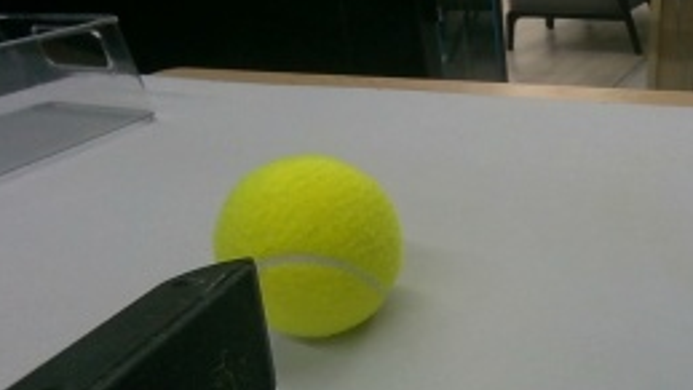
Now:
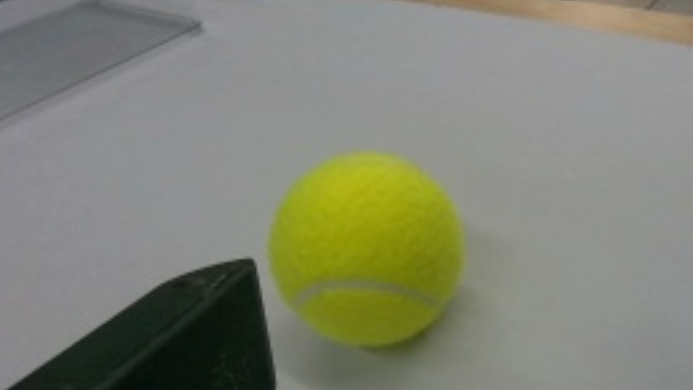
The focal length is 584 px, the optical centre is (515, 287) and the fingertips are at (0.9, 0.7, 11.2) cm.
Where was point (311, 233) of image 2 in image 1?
[254, 214]
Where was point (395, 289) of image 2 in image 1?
[335, 263]
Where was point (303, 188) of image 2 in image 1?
[246, 181]
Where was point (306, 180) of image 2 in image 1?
[249, 174]
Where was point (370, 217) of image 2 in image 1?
[310, 197]
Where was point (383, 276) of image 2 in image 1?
[324, 250]
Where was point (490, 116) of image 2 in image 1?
[430, 163]
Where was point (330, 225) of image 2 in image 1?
[272, 205]
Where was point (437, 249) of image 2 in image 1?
[375, 230]
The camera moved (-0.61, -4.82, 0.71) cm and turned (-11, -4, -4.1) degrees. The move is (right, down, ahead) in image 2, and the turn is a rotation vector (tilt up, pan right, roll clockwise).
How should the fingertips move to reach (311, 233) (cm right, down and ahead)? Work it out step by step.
Same point in image 1: (254, 214)
Lens distortion: small
Without the rotation = (254, 214) rotated by (11, 4, 4.1) degrees = (301, 82)
Shift in y = 82 − 233 = -151 px
Pixels from centre = 82 − 287 = -205 px
Depth = (focal length × move down − pixels from centre × move ahead) / shift = (584 × (-4.82) − (-205) × 0.71) / (-151) = (-2814.88 − (-145.55)) / (-151) = -2669.33 / (-151) = 17.7 cm
Right of the camera = (x − centre x) × depth / focal length = (311 − 515) × 17.7 / 584 = -6.2 cm
Down from the camera = (y − centre y) × depth / focal length = (233 − 287) × 17.7 / 584 = -1.6 cm
Offset = (right, down, depth) − fingertips = (-6.2, -1.6, 17.7) − (0.9, 0.7, 11.2) = (-7.1, -2.3, 6.5) cm
Would the fingertips close on that exact spot? no
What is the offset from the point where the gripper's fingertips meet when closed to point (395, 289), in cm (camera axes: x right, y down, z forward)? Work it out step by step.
Same point in image 1: (335, 263)
Lens distortion: small
Without the rotation = (335, 263) rotated by (11, 4, 4.1) degrees = (381, 138)
Shift in y = 138 − 289 = -151 px
Pixels from centre = 138 − 287 = -149 px
Depth = (focal length × move down − pixels from centre × move ahead) / shift = (584 × (-4.82) − (-149) × 0.71) / (-151) = (-2814.88 − (-105.79)) / (-151) = -2709.09 / (-151) = 17.9 cm
Right of the camera = (x − centre x) × depth / focal length = (395 − 515) × 17.9 / 584 = -3.7 cm
Down from the camera = (y − centre y) × depth / focal length = (289 − 287) × 17.9 / 584 = 0.1 cm
Offset = (right, down, depth) − fingertips = (-3.7, 0.1, 17.9) − (0.9, 0.7, 11.2) = (-4.6, -0.6, 6.7) cm
Would the fingertips close on that exact spot? no
